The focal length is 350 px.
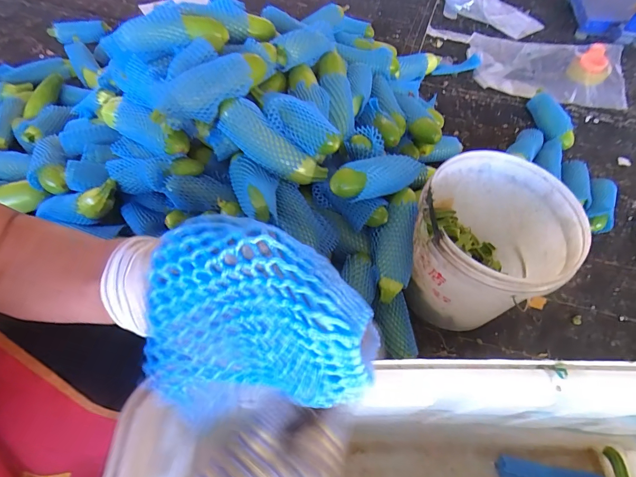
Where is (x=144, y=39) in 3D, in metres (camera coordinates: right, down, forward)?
(-0.331, -0.379, 0.666)

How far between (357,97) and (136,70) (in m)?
0.430

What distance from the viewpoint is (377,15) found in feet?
4.313

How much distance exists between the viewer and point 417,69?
3.430 feet

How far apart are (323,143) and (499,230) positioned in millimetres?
414

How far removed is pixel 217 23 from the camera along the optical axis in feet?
2.211

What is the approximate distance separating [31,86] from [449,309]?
1.280 m

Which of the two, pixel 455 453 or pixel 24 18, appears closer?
pixel 455 453

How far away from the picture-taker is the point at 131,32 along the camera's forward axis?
0.658 m

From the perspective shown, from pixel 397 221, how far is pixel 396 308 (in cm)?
16.3

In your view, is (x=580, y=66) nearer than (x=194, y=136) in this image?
No

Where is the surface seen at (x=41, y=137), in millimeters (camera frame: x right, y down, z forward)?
(-658, -241, 831)

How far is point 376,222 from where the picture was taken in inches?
24.69

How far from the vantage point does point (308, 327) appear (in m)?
0.140

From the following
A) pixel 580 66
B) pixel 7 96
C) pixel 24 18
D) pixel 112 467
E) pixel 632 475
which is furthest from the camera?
pixel 24 18

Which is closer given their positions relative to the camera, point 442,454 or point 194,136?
point 442,454

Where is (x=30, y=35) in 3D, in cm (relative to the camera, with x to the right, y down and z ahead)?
(-102.1, -72.2, 123.8)

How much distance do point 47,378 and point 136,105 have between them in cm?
52.3

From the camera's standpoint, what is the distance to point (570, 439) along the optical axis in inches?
22.92

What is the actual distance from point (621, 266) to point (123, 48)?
1.153 m

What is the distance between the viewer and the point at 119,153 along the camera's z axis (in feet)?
2.273

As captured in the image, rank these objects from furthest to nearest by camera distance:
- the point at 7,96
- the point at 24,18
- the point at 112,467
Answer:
the point at 24,18
the point at 7,96
the point at 112,467

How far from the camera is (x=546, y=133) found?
3.207 ft
